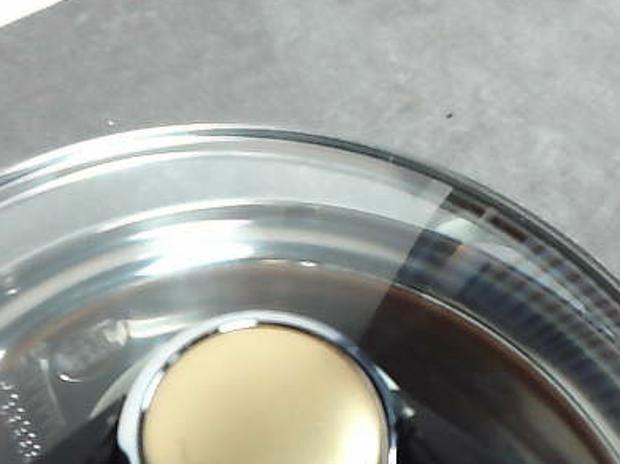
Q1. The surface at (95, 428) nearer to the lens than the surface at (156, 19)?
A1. Yes

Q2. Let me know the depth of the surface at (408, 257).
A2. It's 18.3cm away.

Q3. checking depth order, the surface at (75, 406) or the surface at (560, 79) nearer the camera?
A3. The surface at (75, 406) is the nearer one.

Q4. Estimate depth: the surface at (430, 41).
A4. Looks like 55.2cm.

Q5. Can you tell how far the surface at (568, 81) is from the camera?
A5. It's 53.2cm away.

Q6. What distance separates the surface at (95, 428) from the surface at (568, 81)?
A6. Roughly 49.3cm.

